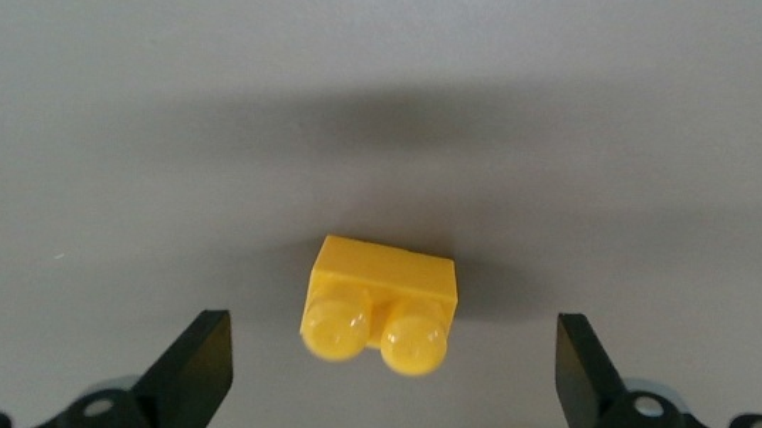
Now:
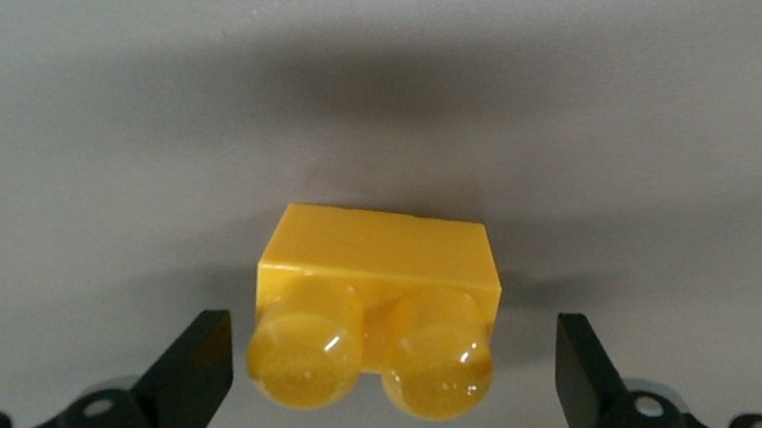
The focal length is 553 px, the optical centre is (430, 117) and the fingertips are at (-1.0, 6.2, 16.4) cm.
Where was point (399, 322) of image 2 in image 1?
[393, 315]
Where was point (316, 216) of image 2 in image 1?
[347, 243]
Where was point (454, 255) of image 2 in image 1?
[431, 277]
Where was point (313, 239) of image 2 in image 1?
[345, 258]
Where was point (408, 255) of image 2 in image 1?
[402, 275]
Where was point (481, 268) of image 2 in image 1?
[447, 286]
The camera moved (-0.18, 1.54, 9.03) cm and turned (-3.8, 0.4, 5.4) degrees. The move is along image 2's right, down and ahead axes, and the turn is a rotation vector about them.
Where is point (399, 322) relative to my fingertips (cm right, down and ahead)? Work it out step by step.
Match in image 1: (393, 315)
Lens distortion: small
Without the rotation = (393, 315) rotated by (3.8, -0.4, -5.4) degrees = (407, 277)
Shift in y = 277 − 322 = -45 px
Pixels from centre = 277 − 117 = 160 px
Depth = (focal length × move down − pixels from centre × move ahead) ÷ shift = (553 × 1.54 − 160 × 9.03) ÷ (-45) = (851.62 − 1444.8) ÷ (-45) = -593.18 ÷ (-45) = 13.2 cm
Right of the camera = (x − centre x) × depth ÷ focal length = (399 − 430) × 13.2 ÷ 553 = -0.7 cm
Down from the camera = (y − centre y) × depth ÷ focal length = (322 − 117) × 13.2 ÷ 553 = 4.9 cm
Offset = (right, down, depth) − fingertips = (-0.7, 4.9, 13.2) − (-1.0, 6.2, 16.4) = (0.3, -1.3, -3.2) cm
Is that point where the fingertips would close? maybe
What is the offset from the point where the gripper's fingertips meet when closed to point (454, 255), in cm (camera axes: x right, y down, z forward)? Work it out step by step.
Match in image 1: (431, 277)
Lens distortion: small, but the shift is too small to rely on once the turn is undone
Estimated depth ≈ 15.3 cm
Right of the camera = (x − centre x) × depth ÷ focal length = (454 − 430) × 15.3 ÷ 553 = 0.7 cm
Down from the camera = (y − centre y) × depth ÷ focal length = (255 − 117) × 15.3 ÷ 553 = 3.8 cm
Offset = (right, down, depth) − fingertips = (0.7, 3.8, 15.3) − (-1.0, 6.2, 16.4) = (1.7, -2.4, -1.1) cm
Is that point where the fingertips would close? no
